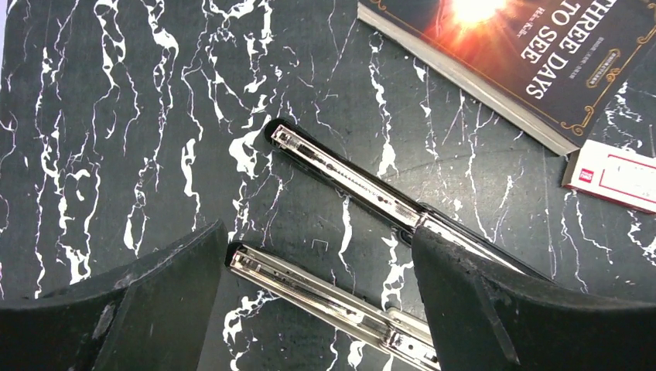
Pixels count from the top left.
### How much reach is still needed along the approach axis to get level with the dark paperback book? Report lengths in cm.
17

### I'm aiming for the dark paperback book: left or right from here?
right

